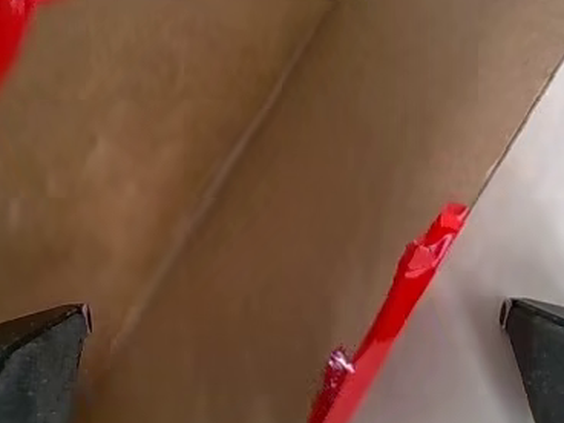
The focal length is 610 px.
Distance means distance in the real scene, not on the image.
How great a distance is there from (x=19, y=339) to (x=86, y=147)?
1.34 inches

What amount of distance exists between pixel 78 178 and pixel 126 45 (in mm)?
22

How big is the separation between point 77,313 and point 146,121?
0.036m

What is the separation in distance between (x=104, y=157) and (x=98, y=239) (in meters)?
0.016

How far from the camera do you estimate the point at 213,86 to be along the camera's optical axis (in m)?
0.116

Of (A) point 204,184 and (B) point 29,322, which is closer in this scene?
(B) point 29,322

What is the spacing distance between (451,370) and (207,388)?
0.044 meters

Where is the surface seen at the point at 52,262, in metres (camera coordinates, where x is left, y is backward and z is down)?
(0.039, -0.101, 0.009)

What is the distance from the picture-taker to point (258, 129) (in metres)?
0.127

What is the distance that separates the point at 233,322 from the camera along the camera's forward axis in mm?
104

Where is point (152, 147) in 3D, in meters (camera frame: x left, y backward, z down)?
(0.023, -0.110, -0.011)

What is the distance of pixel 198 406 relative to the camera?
99 millimetres

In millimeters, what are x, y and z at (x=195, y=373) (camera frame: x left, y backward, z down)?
(15, -104, 28)

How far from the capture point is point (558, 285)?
109mm

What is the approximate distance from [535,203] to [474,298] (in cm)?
2.1

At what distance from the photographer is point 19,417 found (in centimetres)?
7.2

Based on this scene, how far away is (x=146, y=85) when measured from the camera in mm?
102

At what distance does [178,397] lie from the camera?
0.103m

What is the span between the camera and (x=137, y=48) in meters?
0.096
